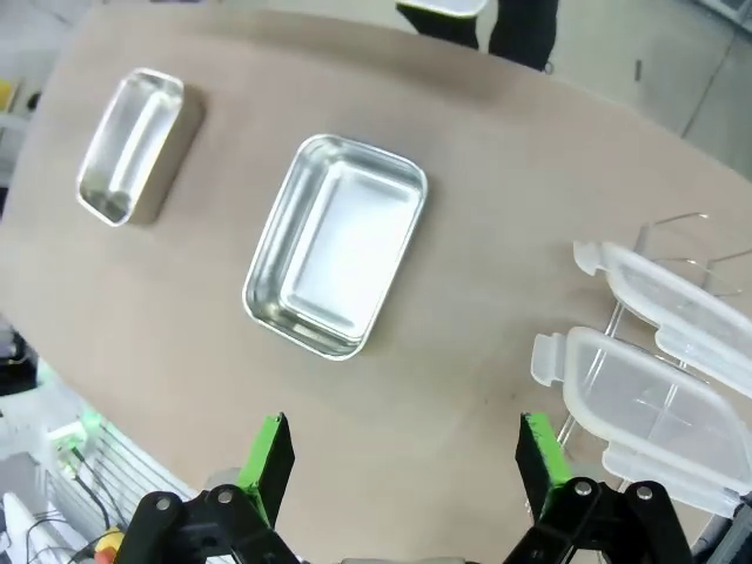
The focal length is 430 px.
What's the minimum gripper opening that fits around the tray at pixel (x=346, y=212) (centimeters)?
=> I'd estimate 12.8cm.
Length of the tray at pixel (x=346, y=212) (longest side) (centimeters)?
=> Roughly 19.4cm.
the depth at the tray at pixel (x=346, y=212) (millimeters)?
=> 415mm, roughly.
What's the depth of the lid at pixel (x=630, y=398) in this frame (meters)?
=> About 0.348m from the camera.
